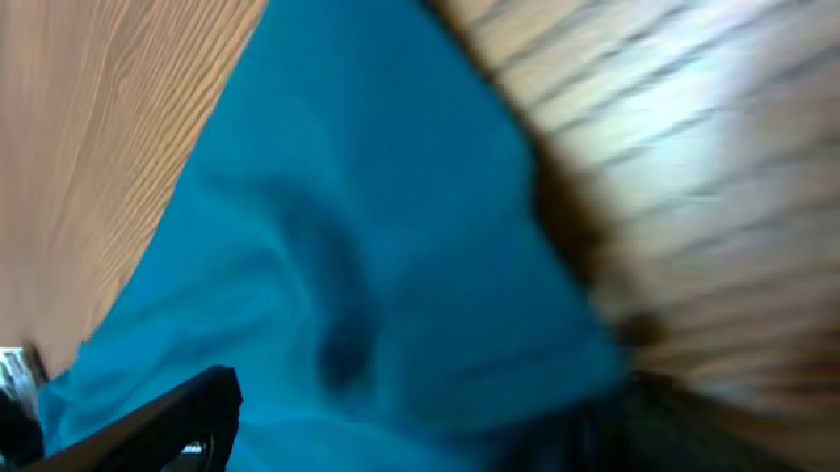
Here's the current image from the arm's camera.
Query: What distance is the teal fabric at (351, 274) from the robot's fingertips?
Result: The fingertips are 4.6 cm from the teal fabric.
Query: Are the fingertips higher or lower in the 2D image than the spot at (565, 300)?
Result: In the 2D image, the fingertips appear lower than the spot at (565, 300).
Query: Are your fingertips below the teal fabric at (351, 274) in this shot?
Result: Yes.
